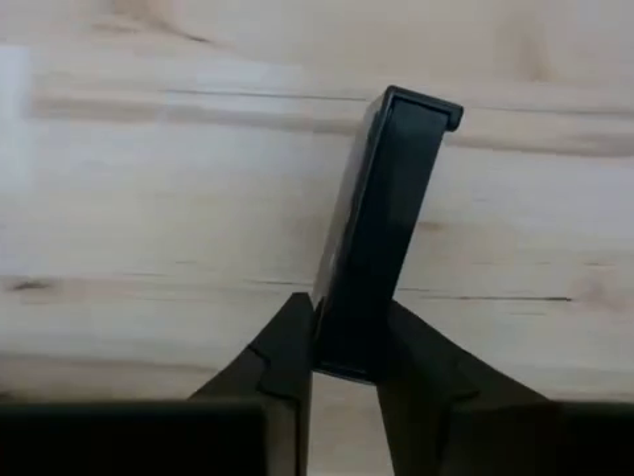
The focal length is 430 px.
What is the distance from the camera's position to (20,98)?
0.420 feet

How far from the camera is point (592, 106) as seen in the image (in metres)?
0.134

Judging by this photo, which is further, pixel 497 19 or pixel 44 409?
pixel 497 19

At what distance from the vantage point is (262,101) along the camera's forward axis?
13.0 cm

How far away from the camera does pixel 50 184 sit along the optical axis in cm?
13.2

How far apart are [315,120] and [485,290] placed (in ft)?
0.253

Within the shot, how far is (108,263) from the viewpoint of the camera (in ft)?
0.446

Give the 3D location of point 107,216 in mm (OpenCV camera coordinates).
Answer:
(-67, -7, 134)

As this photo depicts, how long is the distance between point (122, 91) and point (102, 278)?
0.194 ft

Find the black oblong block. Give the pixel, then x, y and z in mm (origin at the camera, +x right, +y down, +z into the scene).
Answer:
(381, 238), at (13, 0, 90)

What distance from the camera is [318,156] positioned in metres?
0.133

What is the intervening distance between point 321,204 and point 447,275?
47mm

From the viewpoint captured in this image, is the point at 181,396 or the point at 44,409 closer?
the point at 44,409

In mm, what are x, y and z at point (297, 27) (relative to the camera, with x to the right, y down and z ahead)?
(-6, -63, 128)

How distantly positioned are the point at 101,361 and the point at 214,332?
0.131ft

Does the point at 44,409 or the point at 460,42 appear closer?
the point at 44,409

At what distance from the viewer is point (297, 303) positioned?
9.9 cm

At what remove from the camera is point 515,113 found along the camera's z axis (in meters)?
0.133
